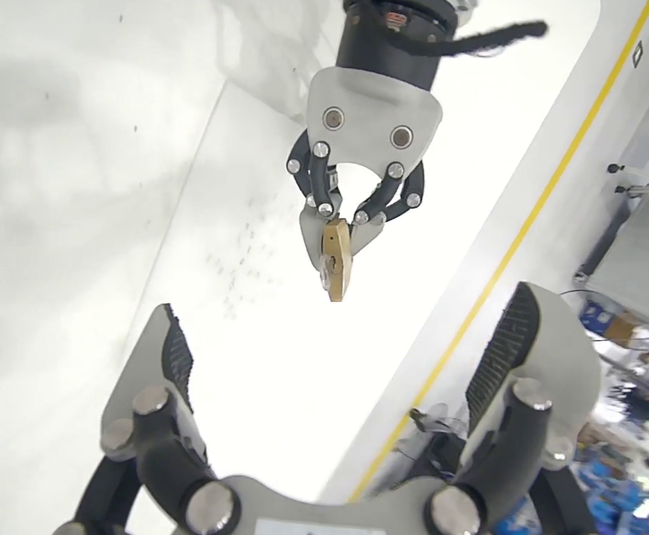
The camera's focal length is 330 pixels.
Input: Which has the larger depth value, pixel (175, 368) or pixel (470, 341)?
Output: pixel (470, 341)
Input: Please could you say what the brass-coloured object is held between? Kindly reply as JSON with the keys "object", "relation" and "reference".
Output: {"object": "brass-coloured object", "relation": "held between", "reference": "the fingers of the gripper at the top of the photo"}
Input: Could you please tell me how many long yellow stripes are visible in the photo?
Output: One
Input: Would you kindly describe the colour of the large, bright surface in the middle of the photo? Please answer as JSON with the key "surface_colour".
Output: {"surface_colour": "white"}
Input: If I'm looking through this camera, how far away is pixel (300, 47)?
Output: 0.29 m
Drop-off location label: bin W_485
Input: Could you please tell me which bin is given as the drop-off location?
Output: Bin W_485
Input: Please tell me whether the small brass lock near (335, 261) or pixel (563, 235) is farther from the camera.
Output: pixel (563, 235)
